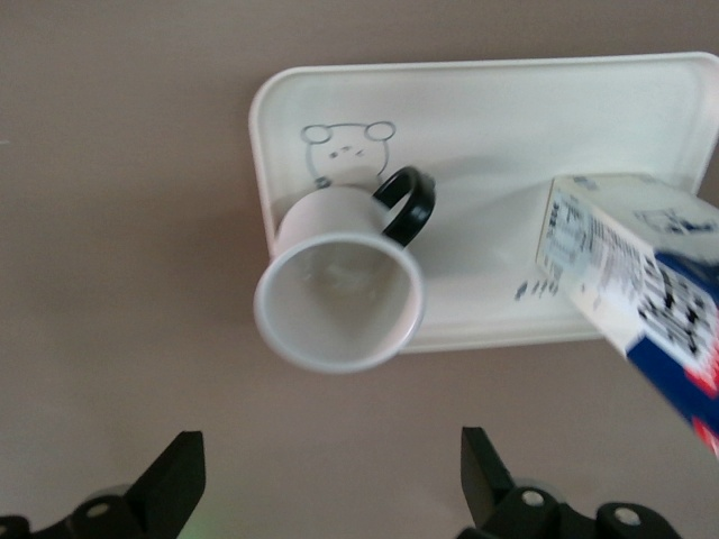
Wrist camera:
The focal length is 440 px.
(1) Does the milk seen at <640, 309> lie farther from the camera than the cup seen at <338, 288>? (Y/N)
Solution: N.
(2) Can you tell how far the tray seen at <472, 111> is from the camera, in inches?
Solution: 10.9 inches.
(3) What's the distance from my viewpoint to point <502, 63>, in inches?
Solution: 10.3 inches.
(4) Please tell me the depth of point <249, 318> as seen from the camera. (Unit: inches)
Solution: 13.7 inches.
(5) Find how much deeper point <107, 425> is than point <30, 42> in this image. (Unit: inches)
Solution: 6.0 inches.
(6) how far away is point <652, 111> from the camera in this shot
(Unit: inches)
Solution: 11.2 inches.
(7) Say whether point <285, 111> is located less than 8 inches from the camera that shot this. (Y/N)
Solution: N.
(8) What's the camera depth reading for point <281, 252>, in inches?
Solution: 9.3 inches.
